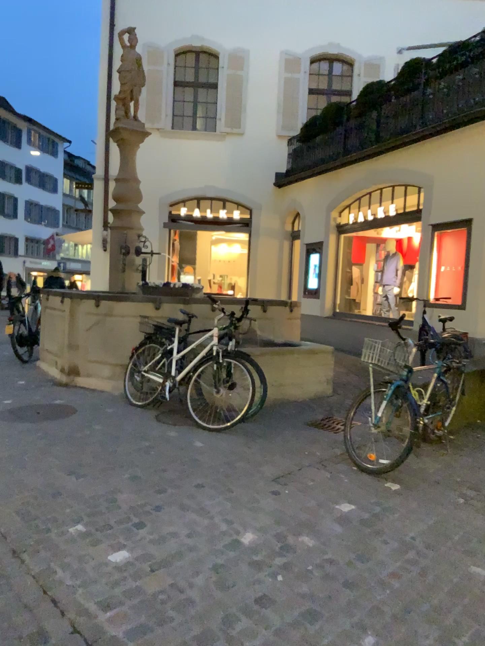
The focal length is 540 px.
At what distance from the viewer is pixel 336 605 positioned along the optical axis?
2.27 m

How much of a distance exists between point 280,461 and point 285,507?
759mm

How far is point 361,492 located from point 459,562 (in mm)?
879

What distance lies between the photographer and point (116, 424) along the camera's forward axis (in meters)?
4.71

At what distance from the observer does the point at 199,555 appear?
8.68 ft

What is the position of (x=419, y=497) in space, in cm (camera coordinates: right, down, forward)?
(111, 114, 338)

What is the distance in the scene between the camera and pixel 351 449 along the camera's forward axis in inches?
156

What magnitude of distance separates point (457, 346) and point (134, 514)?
8.74ft

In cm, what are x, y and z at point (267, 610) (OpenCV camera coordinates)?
(11, 122, 223)

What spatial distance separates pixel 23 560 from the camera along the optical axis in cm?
257

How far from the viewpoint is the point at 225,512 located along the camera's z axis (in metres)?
3.12

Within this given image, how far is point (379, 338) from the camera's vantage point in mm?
4074

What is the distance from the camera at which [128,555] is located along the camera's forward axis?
2.63 metres

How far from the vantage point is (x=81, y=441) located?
4.25m

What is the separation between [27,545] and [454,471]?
9.18 feet

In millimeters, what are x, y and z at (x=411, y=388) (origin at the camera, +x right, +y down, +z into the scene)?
(1186, 507, 3756)

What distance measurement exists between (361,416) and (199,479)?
128 cm
